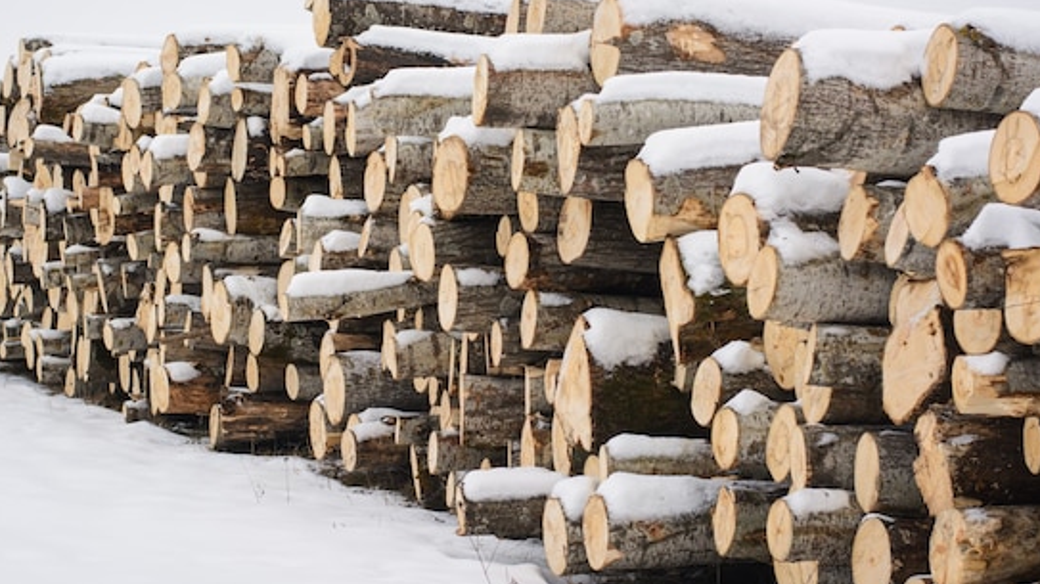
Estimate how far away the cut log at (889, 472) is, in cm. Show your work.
Edge pixels: (889, 429), (889, 515)
Actual size ≈ 32.2 cm
Apparent size = 515 - 429 = 86 px
Focal length ≈ 1370 px
Distance = focal length × actual size / apparent size = 1370 × 32.2 / 86 = 513.0 cm
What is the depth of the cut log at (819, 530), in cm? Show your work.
Edge pixels: (766, 518), (861, 518)
Actual size ≈ 36.6 cm
Apparent size = 861 - 766 = 95 px
Distance = focal length × actual size / apparent size = 1370 × 36.6 / 95 = 527.8 cm
